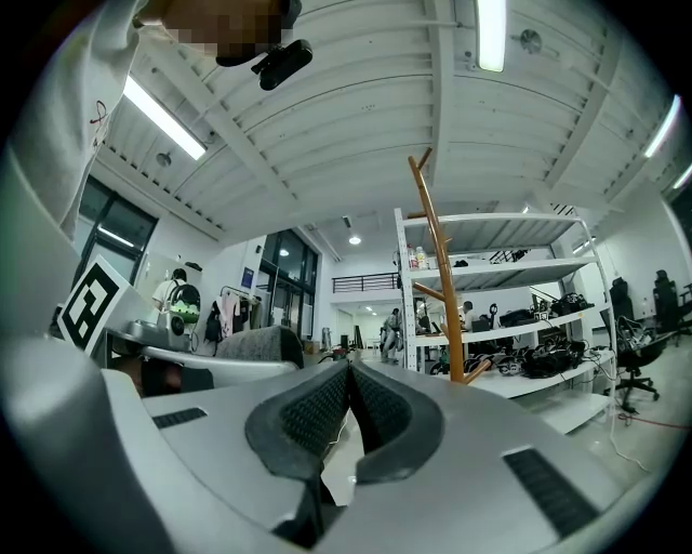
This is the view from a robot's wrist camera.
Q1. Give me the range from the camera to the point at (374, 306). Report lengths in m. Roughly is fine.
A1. I'd estimate 5.28 meters.

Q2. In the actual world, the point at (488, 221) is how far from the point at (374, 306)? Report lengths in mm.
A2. Just about 4492 millimeters.

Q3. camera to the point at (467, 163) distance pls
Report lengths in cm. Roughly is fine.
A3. 154 centimeters from the camera.

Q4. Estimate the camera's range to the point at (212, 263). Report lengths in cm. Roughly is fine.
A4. The point at (212, 263) sits about 248 centimeters away.

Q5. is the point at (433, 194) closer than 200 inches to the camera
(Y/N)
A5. Y.

